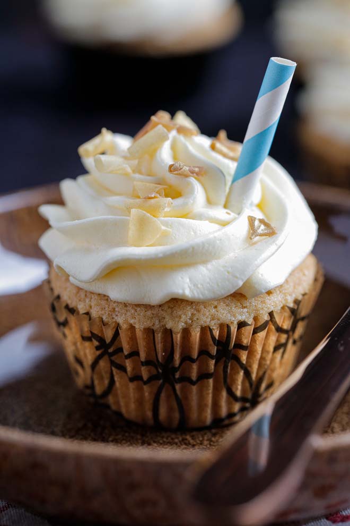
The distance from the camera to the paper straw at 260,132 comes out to 0.229 m.
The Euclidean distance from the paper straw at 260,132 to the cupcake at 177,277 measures 0.042 m.
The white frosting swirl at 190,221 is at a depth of 0.225 m.
